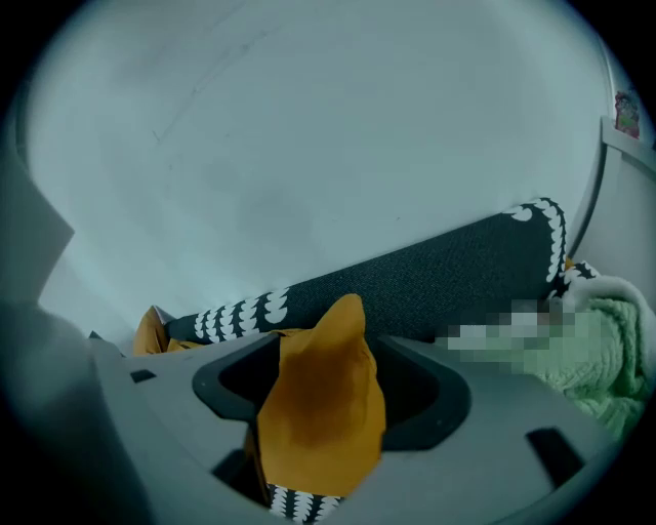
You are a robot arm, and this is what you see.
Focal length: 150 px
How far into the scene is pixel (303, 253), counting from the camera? Depth: 21 cm.
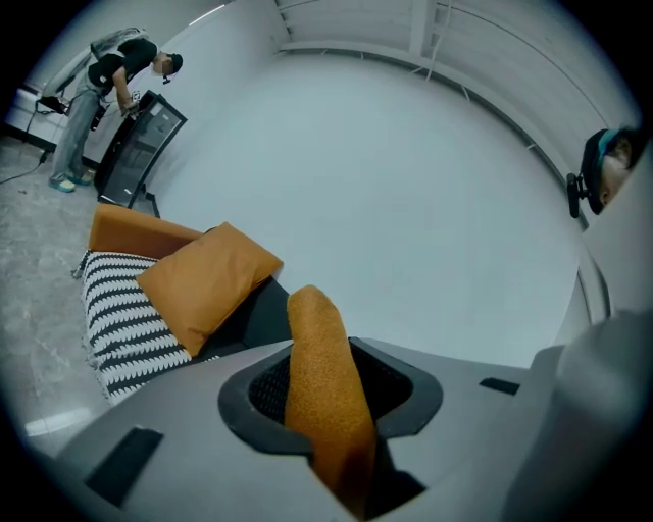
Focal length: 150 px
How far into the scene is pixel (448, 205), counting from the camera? Depth: 61 cm.
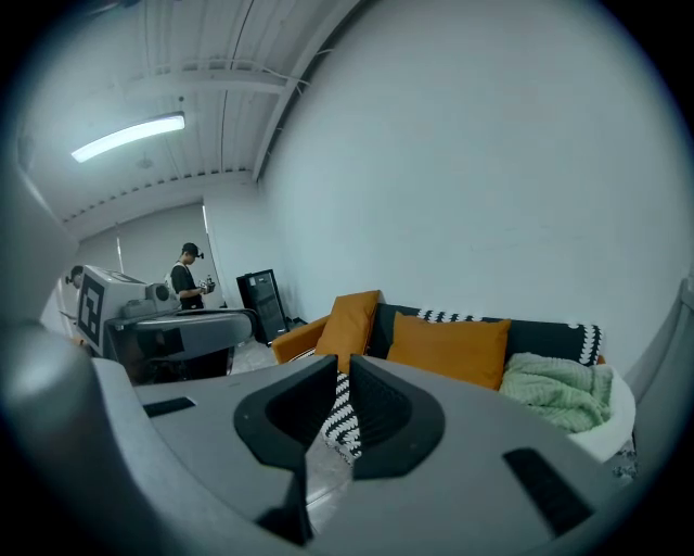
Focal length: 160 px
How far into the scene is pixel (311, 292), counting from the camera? Depth: 195 cm.
